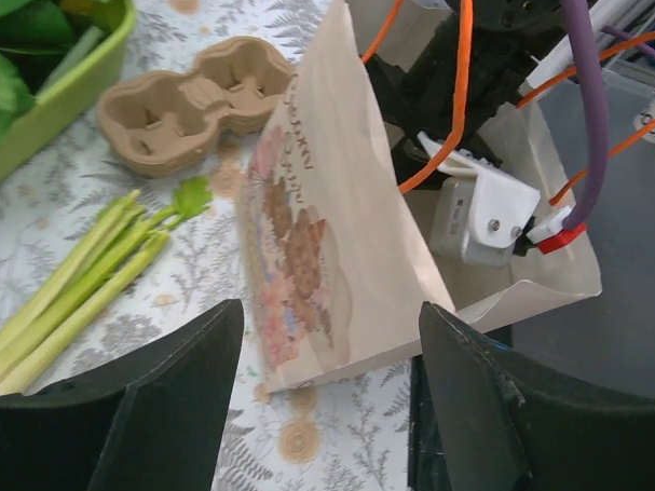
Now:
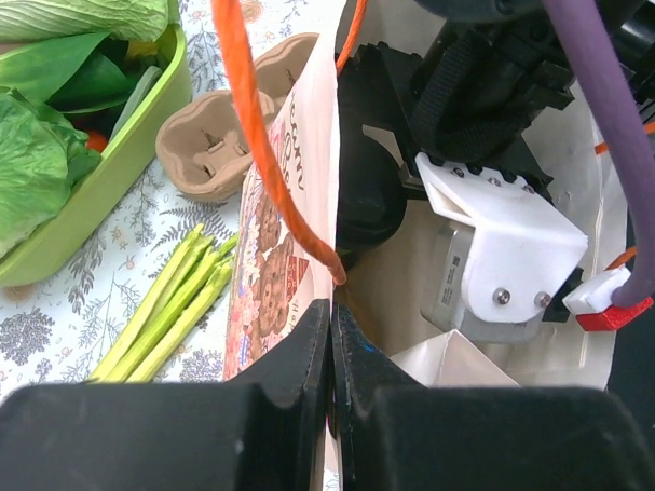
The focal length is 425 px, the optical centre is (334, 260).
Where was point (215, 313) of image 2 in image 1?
[143, 280]
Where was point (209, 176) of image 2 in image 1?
[148, 150]
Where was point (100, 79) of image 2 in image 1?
[37, 23]
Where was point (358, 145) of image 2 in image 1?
hidden
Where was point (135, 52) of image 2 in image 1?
[66, 7]
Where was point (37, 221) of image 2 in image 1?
out of view
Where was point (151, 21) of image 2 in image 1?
out of view
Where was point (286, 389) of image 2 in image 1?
on the gripper
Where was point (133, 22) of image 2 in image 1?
out of view
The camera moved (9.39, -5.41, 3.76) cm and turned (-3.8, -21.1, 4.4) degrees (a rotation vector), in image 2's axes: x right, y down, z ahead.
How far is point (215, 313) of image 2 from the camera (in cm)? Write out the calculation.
In image 1: (143, 280)
Lens distortion: small
With the camera's turn undone = (143, 280) rotated by (3.8, 21.1, -4.4) degrees = (312, 259)
Disparity in x = 312 - 215 = 97 px
Pixels from centre = 312 - 334 = -22 px
Depth = (focal length * move right - pixels from centre * move ahead) / disparity = (425 * 9.39 - (-22) * 3.76) / 97 = (3990.75 - (-82.72)) / 97 = 4073.47 / 97 = 42.0 cm
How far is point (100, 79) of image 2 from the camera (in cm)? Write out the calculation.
In image 1: (37, 23)
Lens distortion: small
With the camera's turn undone = (37, 23) rotated by (3.8, 21.1, -4.4) degrees = (208, 43)
Disparity in x = 208 - 100 = 108 px
Pixels from centre = 208 - 334 = -126 px
Depth = (focal length * move right - pixels from centre * move ahead) / disparity = (425 * 9.39 - (-126) * 3.76) / 108 = (3990.75 - (-473.76)) / 108 = 4464.51 / 108 = 41.3 cm
